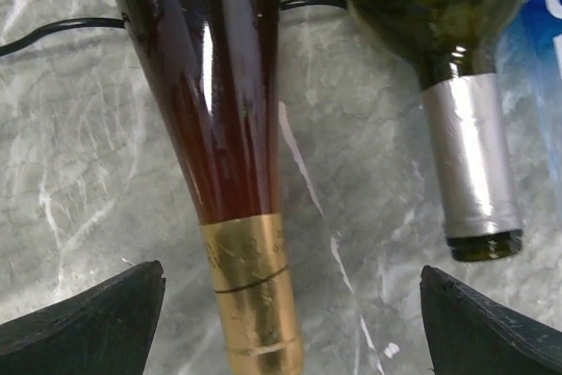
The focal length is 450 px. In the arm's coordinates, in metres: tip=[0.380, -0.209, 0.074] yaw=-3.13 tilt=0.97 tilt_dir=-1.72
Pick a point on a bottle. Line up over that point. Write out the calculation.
Bottle: pixel (437, 14)
Going straight down, the gripper lands at: (285, 273)
Error right in the image ≈ 0.050 m
Error up in the image ≈ 0.092 m
Image right, in the arm's axes = (cos(yaw), sin(yaw)) = (cos(-3.13), sin(-3.13)) = (-1.000, -0.012)
Image up, in the arm's axes = (-sin(yaw), cos(yaw)) = (0.012, -1.000)
Move = error right * image right + error up * image up = 0.050 * (-1.000, -0.012) + 0.092 * (0.012, -1.000) = (-0.049, -0.093) m
Goal = tip + move = (0.380, -0.209) + (-0.049, -0.093) = (0.331, -0.302) m
Distance to move = sqrt((-0.049)^2 + (-0.093)^2) = 0.105 m
Lined up to begin with (within 0.02 m)? 0.105 >= 0.02, so no
